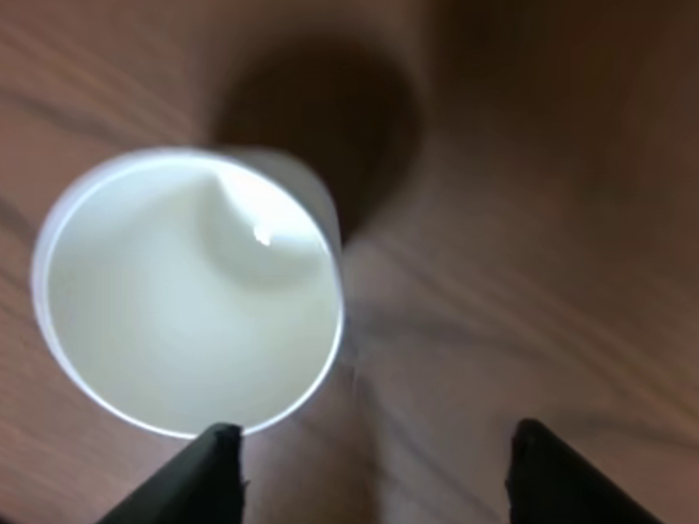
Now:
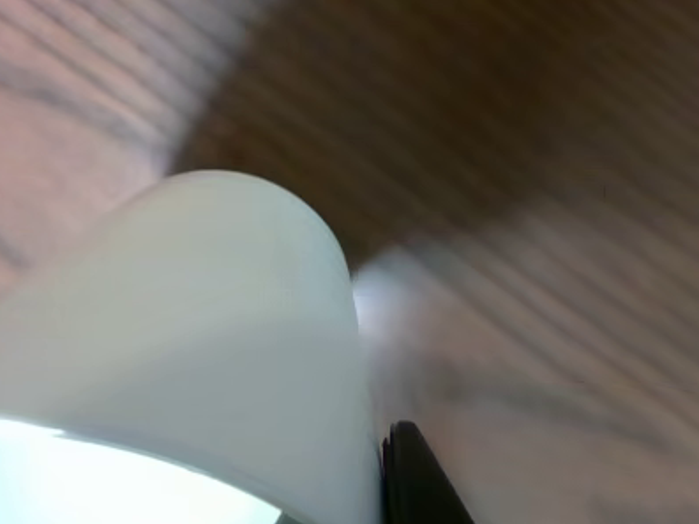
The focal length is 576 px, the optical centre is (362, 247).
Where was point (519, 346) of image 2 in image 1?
[423, 284]
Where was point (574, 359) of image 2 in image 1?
[461, 289]
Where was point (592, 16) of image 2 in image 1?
[433, 57]
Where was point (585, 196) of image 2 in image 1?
[447, 167]
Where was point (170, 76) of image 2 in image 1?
[183, 108]
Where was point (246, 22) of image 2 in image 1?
[233, 71]
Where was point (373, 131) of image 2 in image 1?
[313, 134]
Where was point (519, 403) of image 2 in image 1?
[430, 333]
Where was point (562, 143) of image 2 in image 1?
[428, 133]
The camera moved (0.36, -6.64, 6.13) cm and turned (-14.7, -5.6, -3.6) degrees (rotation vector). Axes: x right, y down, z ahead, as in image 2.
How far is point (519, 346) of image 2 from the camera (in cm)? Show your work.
Match in image 1: (423, 284)
Lens distortion: small
Corrected for the turn = (423, 284) rotated by (14.7, 5.6, 3.6) degrees = (485, 140)
Shift in y = 140 - 346 = -206 px
Pixels from centre = 140 - 247 = -107 px
Depth = (focal length * move down - pixels from centre * move ahead) / shift = (576 * (-6.64) - (-107) * 6.13) / (-206) = (-3824.64 - (-655.91)) / (-206) = -3168.73 / (-206) = 15.4 cm
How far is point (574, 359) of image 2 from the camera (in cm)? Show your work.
Match in image 1: (461, 289)
Lens distortion: small
Corrected for the turn = (461, 289) rotated by (14.7, 5.6, 3.6) degrees = (524, 147)
Shift in y = 147 - 359 = -212 px
Pixels from centre = 147 - 247 = -100 px
Depth = (focal length * move down - pixels from centre * move ahead) / shift = (576 * (-6.64) - (-100) * 6.13) / (-212) = (-3824.64 - (-613)) / (-212) = -3211.64 / (-212) = 15.1 cm
